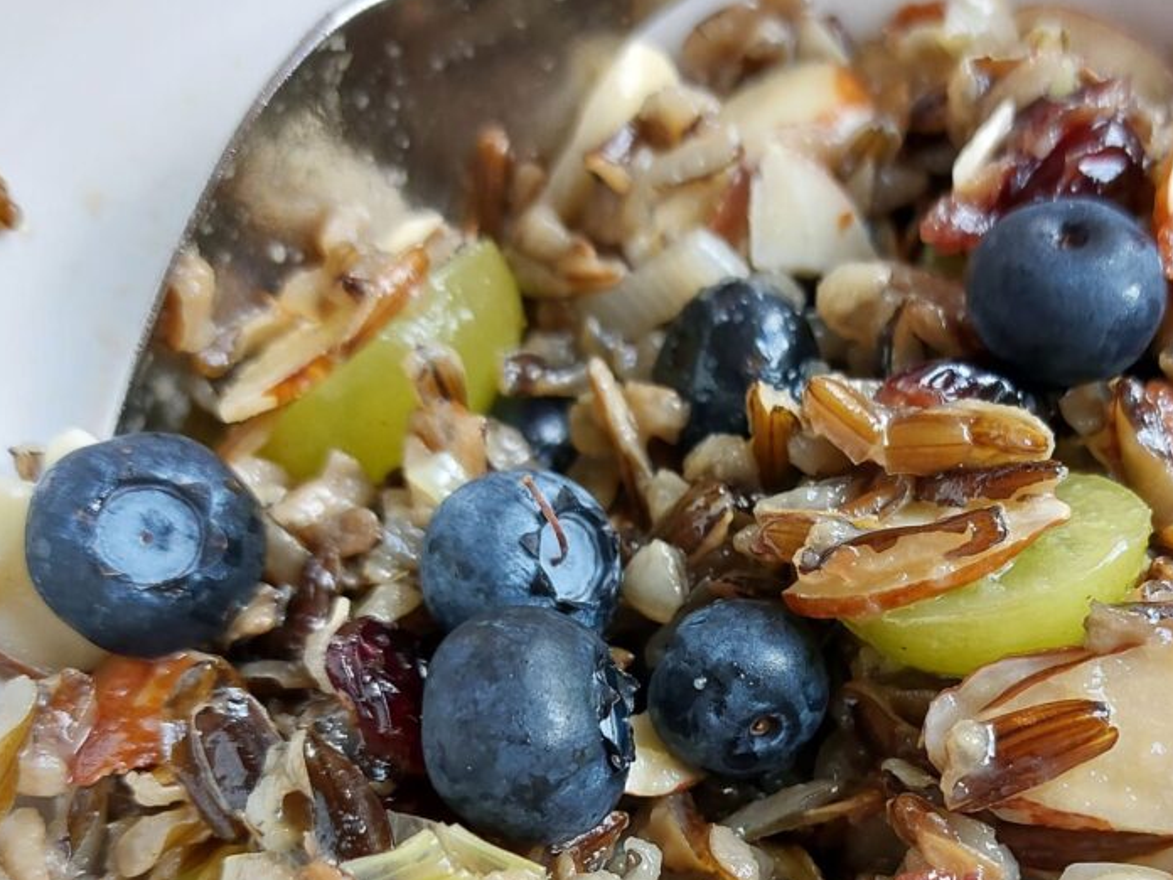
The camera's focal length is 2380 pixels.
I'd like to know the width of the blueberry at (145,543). roughly 14 mm
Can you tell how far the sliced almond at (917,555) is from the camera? roughly 145 mm
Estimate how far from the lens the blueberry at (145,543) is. roughly 143 mm
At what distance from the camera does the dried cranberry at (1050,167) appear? roughly 165 mm
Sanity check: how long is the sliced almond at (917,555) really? roughly 18 mm
